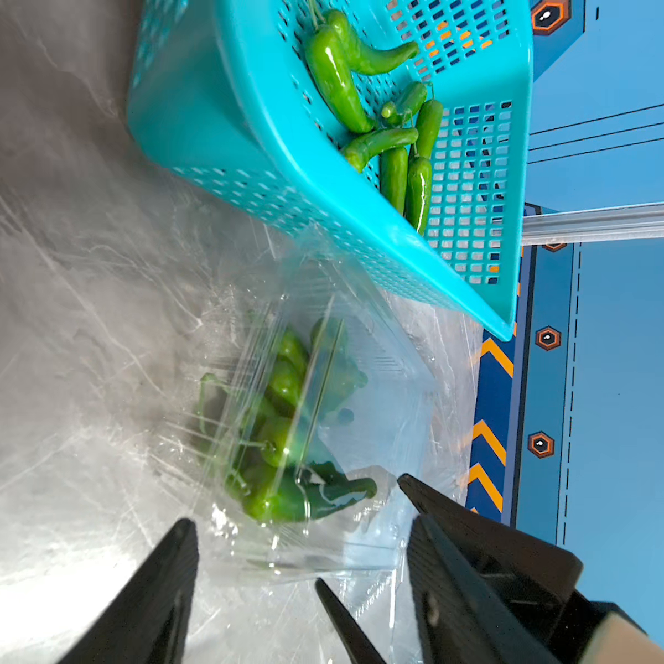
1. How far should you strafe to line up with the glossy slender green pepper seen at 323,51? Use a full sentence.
To line the gripper up with the glossy slender green pepper seen at 323,51, it needs to move 1.0 centimeters right.
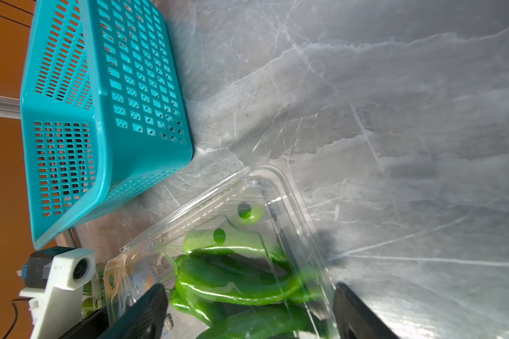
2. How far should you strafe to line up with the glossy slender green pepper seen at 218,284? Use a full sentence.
To line the gripper up with the glossy slender green pepper seen at 218,284, it needs to move 2.4 centimeters left.
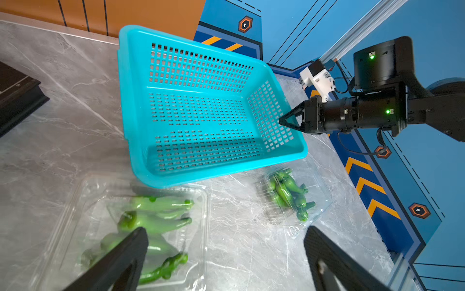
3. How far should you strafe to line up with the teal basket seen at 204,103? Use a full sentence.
To line the gripper up with the teal basket seen at 204,103, it needs to move 5.9 centimeters left.
